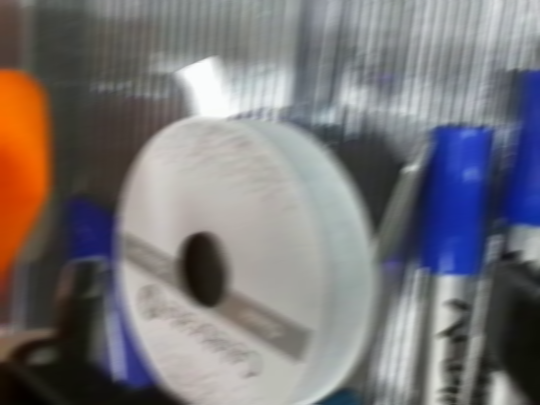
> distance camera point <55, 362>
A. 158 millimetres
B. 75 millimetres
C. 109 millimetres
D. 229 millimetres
C
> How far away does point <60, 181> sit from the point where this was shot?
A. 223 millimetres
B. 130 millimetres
A
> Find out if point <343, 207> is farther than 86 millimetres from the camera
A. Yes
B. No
A
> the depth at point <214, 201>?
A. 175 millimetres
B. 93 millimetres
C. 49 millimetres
A
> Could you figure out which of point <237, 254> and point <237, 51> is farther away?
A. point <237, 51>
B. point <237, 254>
A
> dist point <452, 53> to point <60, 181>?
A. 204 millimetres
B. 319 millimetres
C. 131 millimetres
C
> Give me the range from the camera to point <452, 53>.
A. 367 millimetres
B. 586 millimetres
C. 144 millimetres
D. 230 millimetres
D
